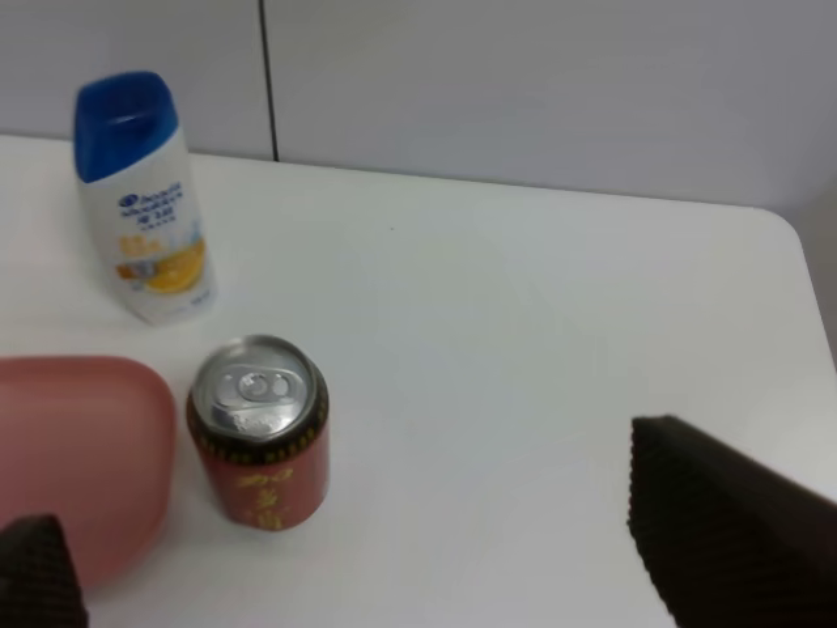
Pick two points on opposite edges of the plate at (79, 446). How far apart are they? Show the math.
Actual size ≈ 13.2 cm
Edge pixels: (88, 357), (88, 590)
Size in pixels = 590 − 357 = 233 px
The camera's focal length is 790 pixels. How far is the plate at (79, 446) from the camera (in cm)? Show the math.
Depth = focal length × actual size / size in pixels = 790 × 13.2 / 233 = 44.8 cm
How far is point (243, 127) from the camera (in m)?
0.571
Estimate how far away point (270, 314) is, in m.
0.511
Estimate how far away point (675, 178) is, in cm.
60.1
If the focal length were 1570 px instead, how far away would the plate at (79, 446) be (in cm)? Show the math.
Depth = focal length × actual size / size in pixels = 1570 × 13.2 / 233 = 88.9 cm
